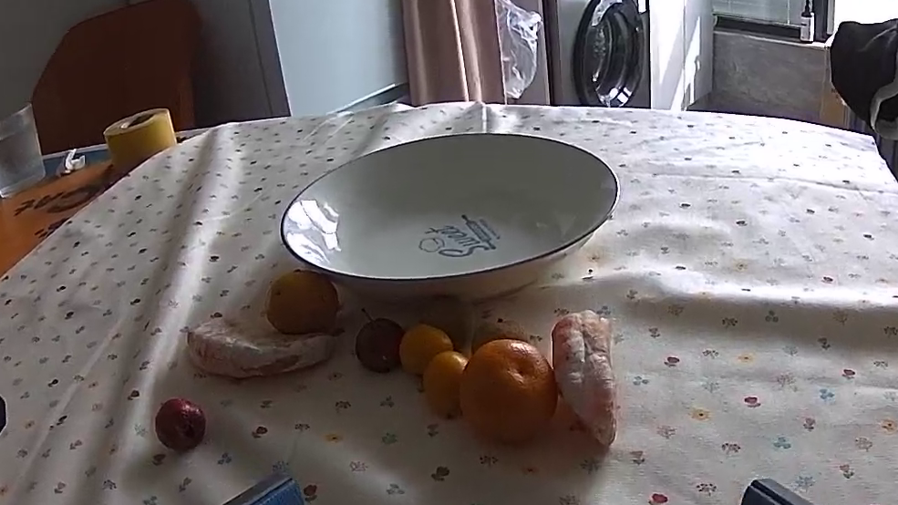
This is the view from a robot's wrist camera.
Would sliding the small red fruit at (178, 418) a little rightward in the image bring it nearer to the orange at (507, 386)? yes
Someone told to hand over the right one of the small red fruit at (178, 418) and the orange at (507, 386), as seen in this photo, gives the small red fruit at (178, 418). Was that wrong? yes
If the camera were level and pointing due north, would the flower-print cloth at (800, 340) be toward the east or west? east
